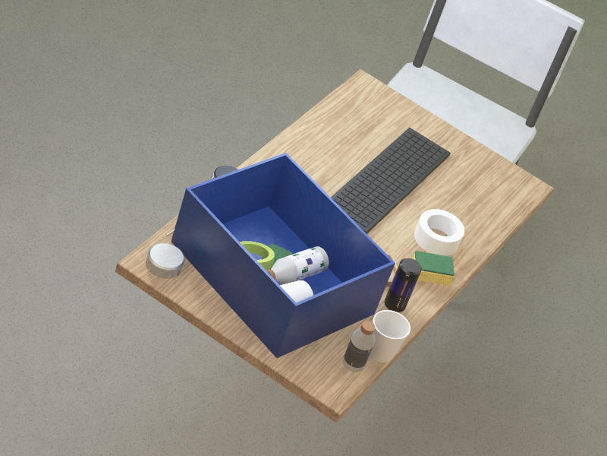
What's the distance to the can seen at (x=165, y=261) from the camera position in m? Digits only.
3.91

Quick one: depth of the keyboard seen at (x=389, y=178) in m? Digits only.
4.35

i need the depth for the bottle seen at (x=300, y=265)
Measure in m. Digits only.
3.95

